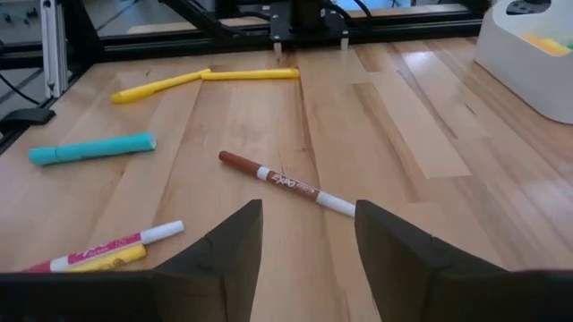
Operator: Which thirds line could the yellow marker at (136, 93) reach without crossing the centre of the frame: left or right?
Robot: left
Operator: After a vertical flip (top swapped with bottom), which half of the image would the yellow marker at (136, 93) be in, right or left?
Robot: left
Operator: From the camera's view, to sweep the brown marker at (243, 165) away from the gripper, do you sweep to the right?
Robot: no
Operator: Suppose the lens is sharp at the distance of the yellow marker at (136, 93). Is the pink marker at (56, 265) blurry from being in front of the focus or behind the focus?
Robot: in front of the focus
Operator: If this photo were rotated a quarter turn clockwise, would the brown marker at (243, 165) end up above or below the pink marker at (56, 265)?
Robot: below
